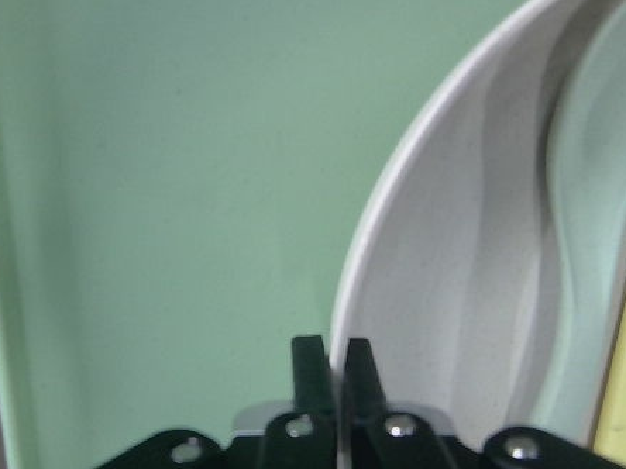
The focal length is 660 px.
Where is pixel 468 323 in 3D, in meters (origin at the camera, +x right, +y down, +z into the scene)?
(0.041, 0.023, 0.177)

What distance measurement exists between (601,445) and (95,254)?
160 millimetres

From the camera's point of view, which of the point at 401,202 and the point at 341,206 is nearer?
the point at 401,202

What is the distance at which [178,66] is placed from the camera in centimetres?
16.1

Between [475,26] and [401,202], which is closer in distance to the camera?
[401,202]

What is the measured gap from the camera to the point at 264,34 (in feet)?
0.551

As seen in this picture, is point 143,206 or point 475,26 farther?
point 475,26

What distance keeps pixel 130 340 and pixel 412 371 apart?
7.4 centimetres

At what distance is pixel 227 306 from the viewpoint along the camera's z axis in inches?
7.14

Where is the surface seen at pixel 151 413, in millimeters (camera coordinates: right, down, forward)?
(-44, 49, 180)

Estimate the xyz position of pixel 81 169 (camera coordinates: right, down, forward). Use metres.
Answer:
(-0.056, -0.016, 0.157)

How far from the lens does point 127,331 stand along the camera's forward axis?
171 mm

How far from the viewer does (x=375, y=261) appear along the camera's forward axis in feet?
0.501

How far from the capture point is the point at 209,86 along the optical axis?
16.5cm

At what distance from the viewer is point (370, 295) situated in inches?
6.10

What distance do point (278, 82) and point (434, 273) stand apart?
0.210 feet

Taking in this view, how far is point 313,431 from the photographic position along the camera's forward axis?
0.115 meters

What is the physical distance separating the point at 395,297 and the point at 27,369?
0.093 meters

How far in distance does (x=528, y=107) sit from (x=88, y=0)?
10.9 centimetres

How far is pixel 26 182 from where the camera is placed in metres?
0.153

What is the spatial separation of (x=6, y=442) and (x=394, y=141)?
0.431 ft
